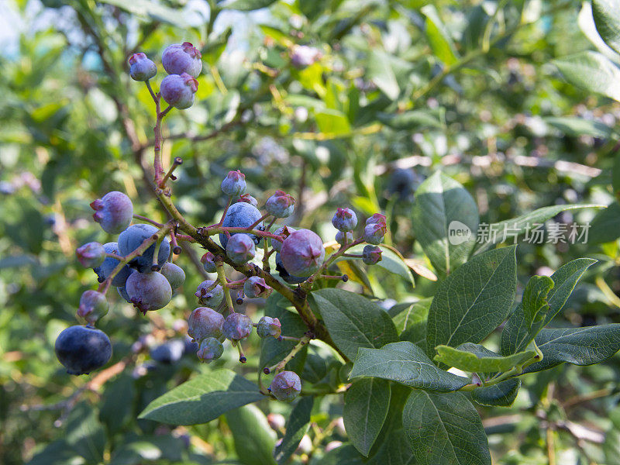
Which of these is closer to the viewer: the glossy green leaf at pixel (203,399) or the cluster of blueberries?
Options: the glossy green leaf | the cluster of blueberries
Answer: the cluster of blueberries
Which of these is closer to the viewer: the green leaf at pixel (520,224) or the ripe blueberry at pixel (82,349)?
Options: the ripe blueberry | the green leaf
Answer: the ripe blueberry
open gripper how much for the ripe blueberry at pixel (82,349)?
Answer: 1.4 cm
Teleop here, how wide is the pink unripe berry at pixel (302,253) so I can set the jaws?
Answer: 1.2 cm
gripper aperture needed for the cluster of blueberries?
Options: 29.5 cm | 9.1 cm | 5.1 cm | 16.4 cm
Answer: 9.1 cm
